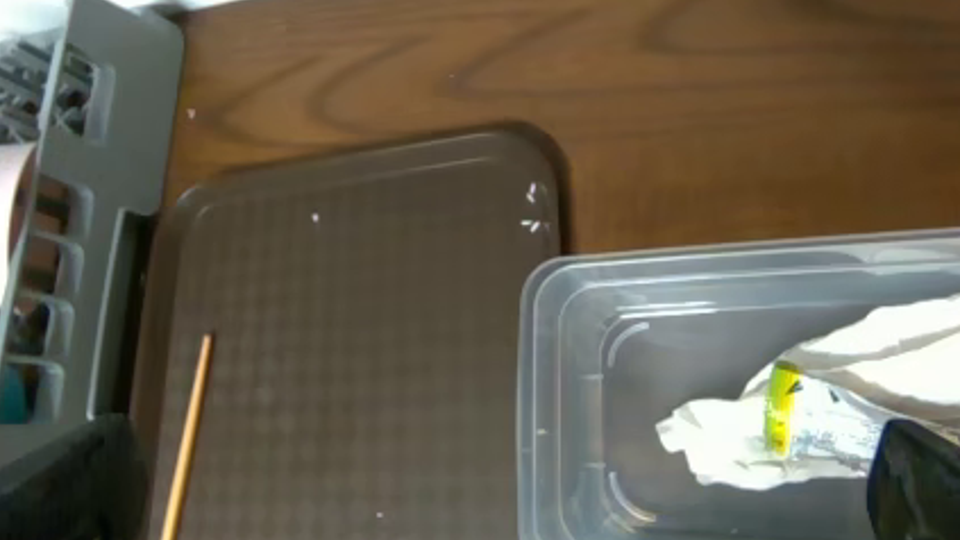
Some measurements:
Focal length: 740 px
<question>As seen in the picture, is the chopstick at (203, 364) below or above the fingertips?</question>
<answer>In the picture, the chopstick at (203, 364) is above the fingertips.</answer>
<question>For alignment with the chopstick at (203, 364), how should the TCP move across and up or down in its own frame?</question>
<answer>You'd move 19.9 centimetres left and 22.6 centimetres down.</answer>
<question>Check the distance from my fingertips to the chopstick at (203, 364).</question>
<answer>44.9 centimetres in a straight line.</answer>
